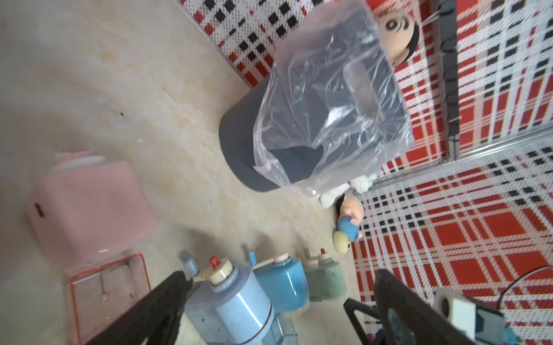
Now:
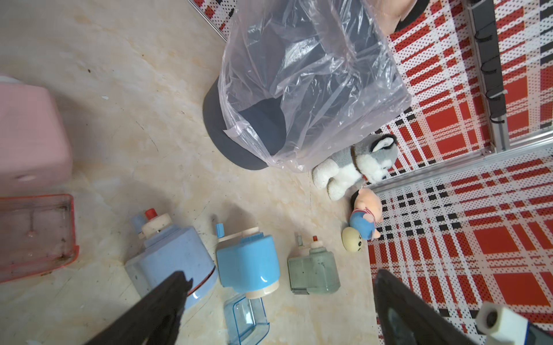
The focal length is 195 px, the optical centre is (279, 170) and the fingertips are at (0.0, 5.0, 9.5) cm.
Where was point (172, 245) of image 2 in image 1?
[243, 291]
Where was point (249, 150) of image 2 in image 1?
[272, 180]
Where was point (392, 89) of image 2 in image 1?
[408, 146]
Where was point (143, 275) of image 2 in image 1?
[217, 319]
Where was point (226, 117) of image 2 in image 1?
[257, 155]
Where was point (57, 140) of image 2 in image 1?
[147, 212]
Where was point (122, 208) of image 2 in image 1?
[171, 253]
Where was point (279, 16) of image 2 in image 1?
[323, 82]
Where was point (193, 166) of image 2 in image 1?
[219, 198]
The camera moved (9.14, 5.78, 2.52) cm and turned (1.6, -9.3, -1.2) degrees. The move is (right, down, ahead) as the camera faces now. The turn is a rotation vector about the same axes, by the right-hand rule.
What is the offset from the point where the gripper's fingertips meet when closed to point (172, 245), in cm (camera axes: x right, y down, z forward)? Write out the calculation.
In image 1: (243, 291)
Lens distortion: small
With the camera's turn undone = (243, 291) rotated by (-1.6, 9.3, 1.2) degrees = (272, 296)
Disparity in x = 272 - 172 = 100 px
Pixels from centre = 272 - 279 = -7 px
Depth = (focal length * move right - pixels from centre * move ahead) / disparity = (195 * 9.14 - (-7) * 2.52) / 100 = (1782.3 - (-17.64)) / 100 = 1799.94 / 100 = 18.0 cm
Right of the camera ~ -9.9 cm
Down from the camera ~ 6.6 cm
From the fingertips = (right, down, depth) - fingertips = (-9.9, 6.6, 18.0) - (0.0, 5.0, 9.5) = (-9.9, 1.6, 8.5) cm
Is that point where the fingertips would close? no
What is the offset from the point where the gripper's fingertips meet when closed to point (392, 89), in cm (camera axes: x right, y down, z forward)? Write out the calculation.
In image 1: (408, 146)
Lens distortion: small
With the camera's turn undone = (408, 146) rotated by (-1.6, 9.3, 1.2) degrees = (459, 152)
Disparity in x = 459 - 392 = 67 px
Pixels from centre = 459 - 279 = 180 px
Depth = (focal length * move right - pixels from centre * move ahead) / disparity = (195 * 9.14 - 180 * 2.52) / 67 = (1782.3 - 453.6) / 67 = 1328.7 / 67 = 19.8 cm
Right of the camera ~ 11.4 cm
Down from the camera ~ -7.8 cm
From the fingertips = (right, down, depth) - fingertips = (11.4, -7.8, 19.8) - (0.0, 5.0, 9.5) = (11.4, -12.8, 10.3) cm
Is that point where the fingertips would close? no
